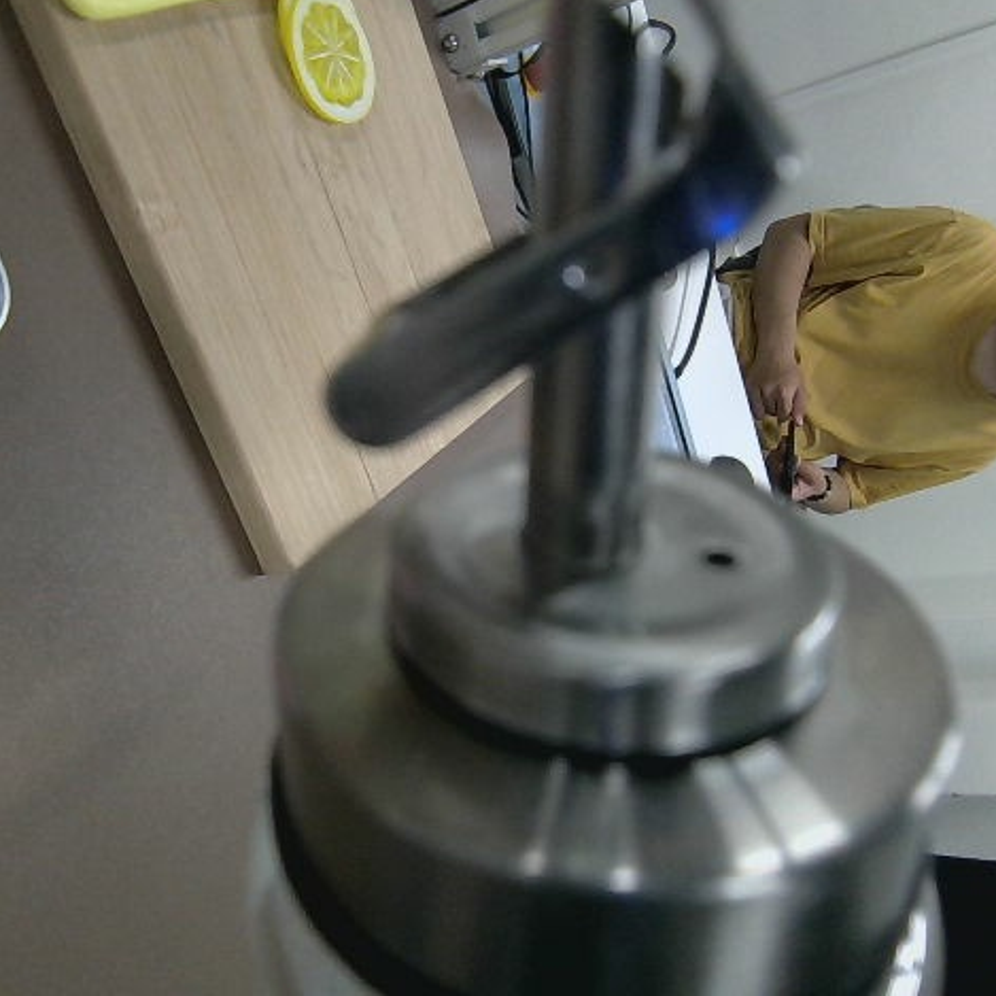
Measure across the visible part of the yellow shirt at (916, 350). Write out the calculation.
True span ≈ 51.4 cm
Edges: (916, 209), (916, 489)
Span in pixels = 489 - 209 = 280 px
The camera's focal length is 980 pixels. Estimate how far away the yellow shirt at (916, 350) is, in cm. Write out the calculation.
Distance from the camera = focal length * true span / span in pixels = 980 * 51.4 / 280 = 179.9 cm
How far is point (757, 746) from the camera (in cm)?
12.9
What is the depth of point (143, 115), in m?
0.353
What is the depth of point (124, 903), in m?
0.324
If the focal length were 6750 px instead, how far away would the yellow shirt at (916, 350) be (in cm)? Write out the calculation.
Distance from the camera = focal length * true span / span in pixels = 6750 * 51.4 / 280 = 1239.1 cm
